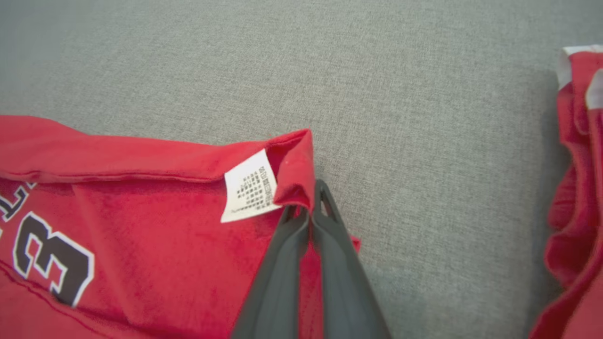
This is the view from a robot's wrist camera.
In this image, which is closer: the point at column 223, row 104 or the point at column 115, row 74?

the point at column 223, row 104

What depth would a depth sensor at the camera report for the point at column 139, row 36?

21.1 cm

Is the gap between the camera and the point at column 63, row 32 smaller than 10 cm? Yes or no?

no

Give me the depth of the point at column 522, row 241.

10.6 cm

Length of the straight line joining the point at column 223, row 104 and the point at column 522, row 241?

18.3 cm

Depth of the point at column 197, row 301 from the viewer?

11.0 cm

Along the viewing direction, how far away is the point at column 179, row 119?

15.9 cm

